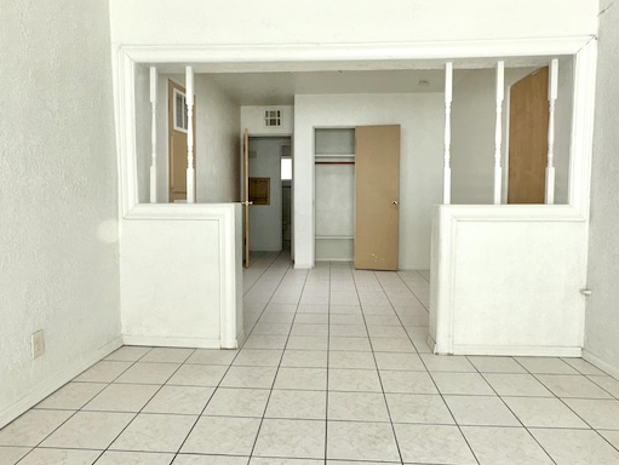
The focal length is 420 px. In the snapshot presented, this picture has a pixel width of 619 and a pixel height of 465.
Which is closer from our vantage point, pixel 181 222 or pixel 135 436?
pixel 135 436

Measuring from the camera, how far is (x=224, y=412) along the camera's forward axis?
2.13m

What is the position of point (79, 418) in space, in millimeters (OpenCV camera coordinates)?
(-1122, 904, 2083)

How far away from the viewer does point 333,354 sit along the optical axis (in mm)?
2920

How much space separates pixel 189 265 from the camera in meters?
3.00

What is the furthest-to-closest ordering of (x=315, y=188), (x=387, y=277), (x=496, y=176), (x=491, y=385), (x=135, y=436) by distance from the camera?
(x=315, y=188) > (x=387, y=277) > (x=496, y=176) > (x=491, y=385) > (x=135, y=436)

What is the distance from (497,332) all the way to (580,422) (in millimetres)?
875

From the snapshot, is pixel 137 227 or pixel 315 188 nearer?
pixel 137 227

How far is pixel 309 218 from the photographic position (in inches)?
242

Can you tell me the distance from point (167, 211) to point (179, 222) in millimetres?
113

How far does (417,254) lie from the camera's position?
613 cm

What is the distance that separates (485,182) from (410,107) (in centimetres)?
194

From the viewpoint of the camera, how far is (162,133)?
12.2ft

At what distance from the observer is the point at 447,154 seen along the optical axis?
294cm

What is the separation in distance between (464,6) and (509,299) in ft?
6.50

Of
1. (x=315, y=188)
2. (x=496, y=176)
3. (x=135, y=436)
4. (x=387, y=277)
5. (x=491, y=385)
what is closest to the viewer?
(x=135, y=436)

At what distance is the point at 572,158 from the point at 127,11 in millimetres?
3172

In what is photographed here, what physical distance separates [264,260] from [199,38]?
4502 millimetres

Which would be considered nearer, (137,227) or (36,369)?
(36,369)

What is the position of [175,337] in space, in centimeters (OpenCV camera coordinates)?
(-97, 75, 305)

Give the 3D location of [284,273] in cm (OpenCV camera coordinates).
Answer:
(-36, 56, 588)

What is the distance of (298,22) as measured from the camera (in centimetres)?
280

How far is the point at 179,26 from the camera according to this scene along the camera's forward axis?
2.85 metres
